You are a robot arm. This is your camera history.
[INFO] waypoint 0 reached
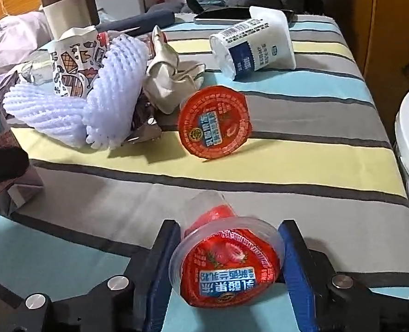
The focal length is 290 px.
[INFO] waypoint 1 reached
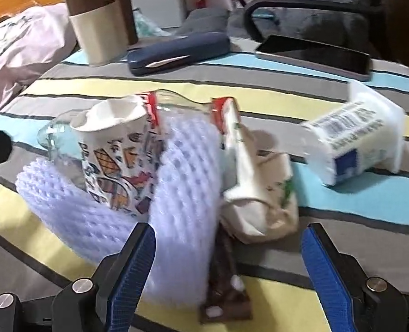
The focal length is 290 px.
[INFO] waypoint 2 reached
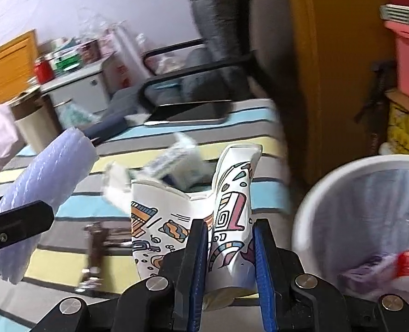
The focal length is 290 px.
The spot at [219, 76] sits 656 mm from the camera.
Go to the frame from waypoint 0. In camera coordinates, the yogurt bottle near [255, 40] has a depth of 226 mm.
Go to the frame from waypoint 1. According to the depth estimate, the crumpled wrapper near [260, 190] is 138 mm from the camera.
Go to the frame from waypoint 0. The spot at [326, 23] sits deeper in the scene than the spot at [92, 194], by 209 mm.
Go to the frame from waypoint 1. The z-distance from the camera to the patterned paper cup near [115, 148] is 149 mm.
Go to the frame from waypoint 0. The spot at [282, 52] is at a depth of 241 mm.
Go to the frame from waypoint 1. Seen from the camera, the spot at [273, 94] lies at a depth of 290 mm.
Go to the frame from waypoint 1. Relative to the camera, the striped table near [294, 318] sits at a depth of 131 mm.
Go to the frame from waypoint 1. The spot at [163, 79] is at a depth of 343 mm.
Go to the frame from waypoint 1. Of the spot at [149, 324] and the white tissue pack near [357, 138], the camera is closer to the spot at [149, 324].
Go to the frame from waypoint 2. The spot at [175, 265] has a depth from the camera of 90 mm.
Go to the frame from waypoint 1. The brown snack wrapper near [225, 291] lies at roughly 133 mm from the camera.
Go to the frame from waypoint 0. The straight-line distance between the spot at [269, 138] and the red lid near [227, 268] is 112 mm.
